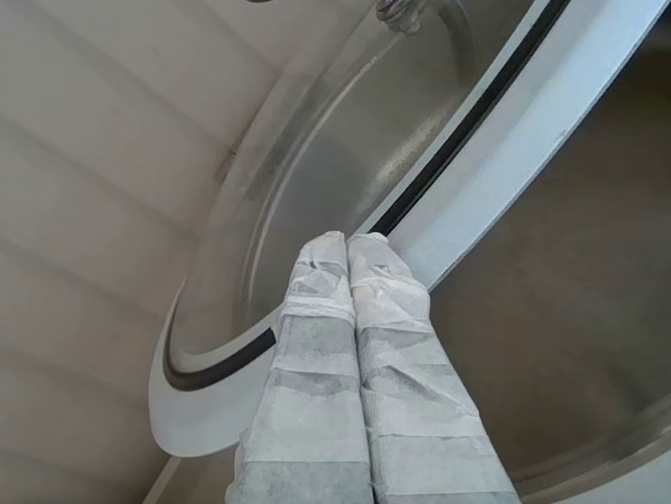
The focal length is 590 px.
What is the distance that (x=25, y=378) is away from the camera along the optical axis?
1.465 feet

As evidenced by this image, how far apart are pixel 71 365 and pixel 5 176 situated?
0.521 feet

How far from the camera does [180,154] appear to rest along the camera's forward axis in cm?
47.4

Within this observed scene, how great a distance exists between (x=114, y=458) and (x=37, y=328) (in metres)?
0.143

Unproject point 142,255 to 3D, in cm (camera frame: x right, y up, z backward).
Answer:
(-15.9, -0.3, -47.6)

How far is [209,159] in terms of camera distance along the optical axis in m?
0.490

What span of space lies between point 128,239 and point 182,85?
5.08 inches

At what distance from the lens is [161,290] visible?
0.494m

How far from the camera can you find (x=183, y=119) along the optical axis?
469 millimetres

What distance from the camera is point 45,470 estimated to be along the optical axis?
472 mm

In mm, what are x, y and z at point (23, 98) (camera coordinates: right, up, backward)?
(-219, 108, -404)

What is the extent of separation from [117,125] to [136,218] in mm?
73

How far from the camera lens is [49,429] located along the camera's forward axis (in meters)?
0.466

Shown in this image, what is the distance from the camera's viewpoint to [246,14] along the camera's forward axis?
19.11 inches

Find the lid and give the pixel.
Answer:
[495,146]
